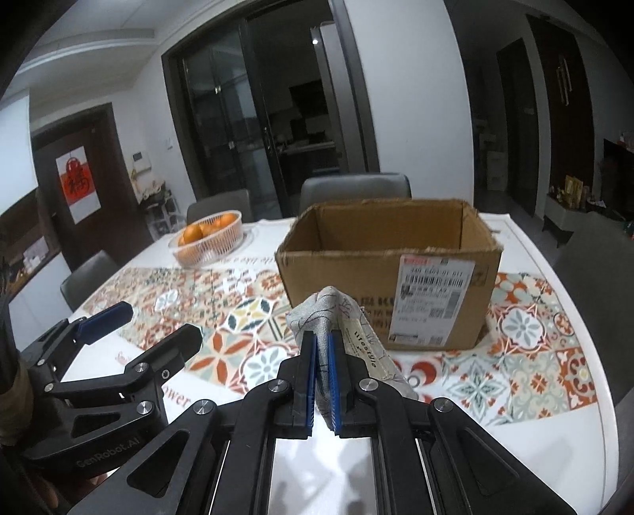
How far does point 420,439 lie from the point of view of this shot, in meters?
0.060 m from the camera.

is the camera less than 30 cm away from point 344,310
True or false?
True.

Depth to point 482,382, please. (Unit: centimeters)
Maybe 22.3 cm.

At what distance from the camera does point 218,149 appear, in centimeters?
The depth is 170.4 cm.

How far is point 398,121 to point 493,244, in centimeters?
About 129.7 cm, straight-line.

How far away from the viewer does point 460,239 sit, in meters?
0.325 m, roughly.

